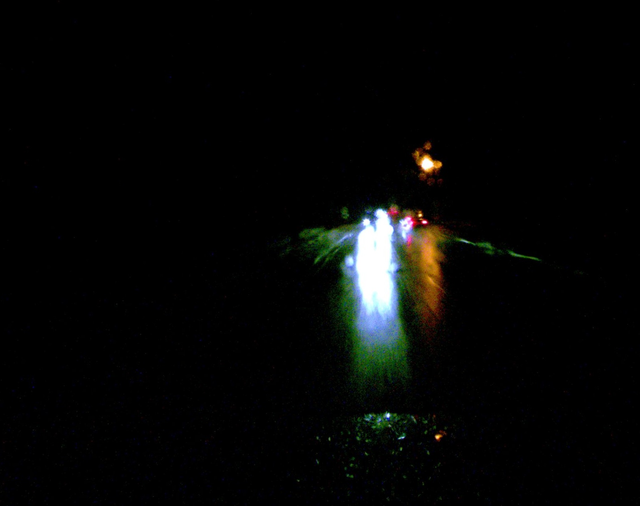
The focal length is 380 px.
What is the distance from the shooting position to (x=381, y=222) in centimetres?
3915

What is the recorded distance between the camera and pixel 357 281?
9.74 meters

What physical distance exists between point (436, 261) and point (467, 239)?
774 centimetres

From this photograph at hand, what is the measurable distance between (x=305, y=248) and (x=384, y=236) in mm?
9681

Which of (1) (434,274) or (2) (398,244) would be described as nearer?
(1) (434,274)

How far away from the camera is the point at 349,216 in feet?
178

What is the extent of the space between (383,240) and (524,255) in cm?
1074

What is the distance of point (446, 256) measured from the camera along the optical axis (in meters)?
13.7

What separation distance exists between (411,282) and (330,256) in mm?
6296

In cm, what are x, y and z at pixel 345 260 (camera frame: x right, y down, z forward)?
(93, 27, 1414)

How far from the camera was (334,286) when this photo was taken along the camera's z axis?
9.27 m

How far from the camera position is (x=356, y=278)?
10.1 meters

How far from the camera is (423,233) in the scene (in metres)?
24.3

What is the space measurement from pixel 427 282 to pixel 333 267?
159 inches

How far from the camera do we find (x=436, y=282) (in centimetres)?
905

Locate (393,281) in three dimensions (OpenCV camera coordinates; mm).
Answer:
(1772, 698, 9287)

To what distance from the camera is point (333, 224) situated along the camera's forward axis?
126ft

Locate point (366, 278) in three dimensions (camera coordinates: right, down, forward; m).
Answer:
(1.22, 0.68, 10.22)

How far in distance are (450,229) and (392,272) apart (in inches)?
732
